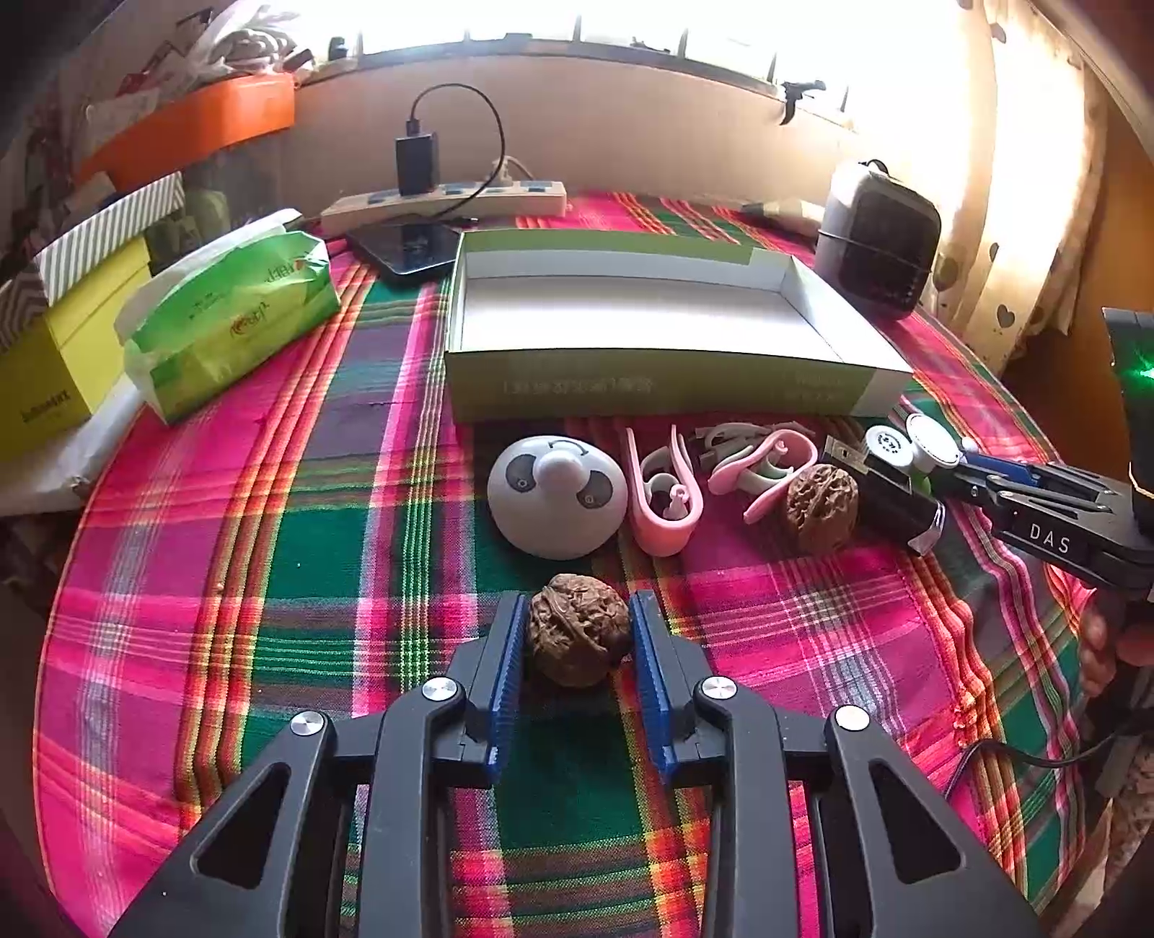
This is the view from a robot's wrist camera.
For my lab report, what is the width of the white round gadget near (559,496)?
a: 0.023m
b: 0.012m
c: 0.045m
c
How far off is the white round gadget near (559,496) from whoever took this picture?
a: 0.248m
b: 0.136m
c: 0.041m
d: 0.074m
b
